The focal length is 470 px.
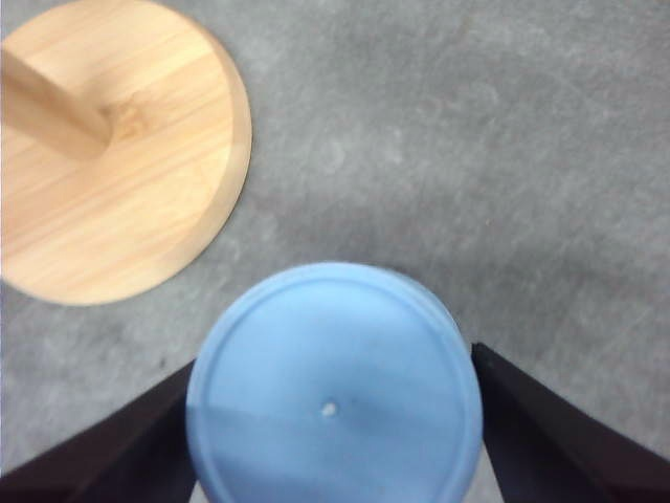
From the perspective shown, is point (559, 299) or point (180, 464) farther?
point (559, 299)

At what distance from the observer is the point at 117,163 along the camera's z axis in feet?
0.696

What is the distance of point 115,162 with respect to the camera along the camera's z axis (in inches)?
8.36

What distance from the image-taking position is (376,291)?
0.094 metres

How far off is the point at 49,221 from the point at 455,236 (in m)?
0.179

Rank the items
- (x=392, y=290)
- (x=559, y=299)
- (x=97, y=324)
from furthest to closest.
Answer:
(x=97, y=324)
(x=559, y=299)
(x=392, y=290)

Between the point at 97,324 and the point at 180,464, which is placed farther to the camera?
the point at 97,324

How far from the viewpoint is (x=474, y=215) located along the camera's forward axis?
200 millimetres

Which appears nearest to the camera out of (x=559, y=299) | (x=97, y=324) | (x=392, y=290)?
(x=392, y=290)

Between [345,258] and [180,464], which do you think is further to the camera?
[345,258]

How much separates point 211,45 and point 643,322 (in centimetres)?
21.8

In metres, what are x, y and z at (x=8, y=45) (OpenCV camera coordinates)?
(-0.164, -0.100, 0.231)

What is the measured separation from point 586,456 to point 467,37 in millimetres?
189

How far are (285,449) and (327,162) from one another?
0.471 ft

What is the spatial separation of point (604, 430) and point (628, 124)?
0.159m

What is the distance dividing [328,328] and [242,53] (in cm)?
17.8

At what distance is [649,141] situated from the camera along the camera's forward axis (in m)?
0.195

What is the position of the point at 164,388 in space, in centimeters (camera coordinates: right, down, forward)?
(-3.8, 2.9, 10.0)

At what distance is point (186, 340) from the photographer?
0.208 m

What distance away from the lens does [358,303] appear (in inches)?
3.72

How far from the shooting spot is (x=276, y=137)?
0.218m

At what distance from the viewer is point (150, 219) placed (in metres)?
0.207

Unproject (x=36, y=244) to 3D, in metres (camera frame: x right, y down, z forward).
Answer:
(-0.138, -0.002, 0.213)
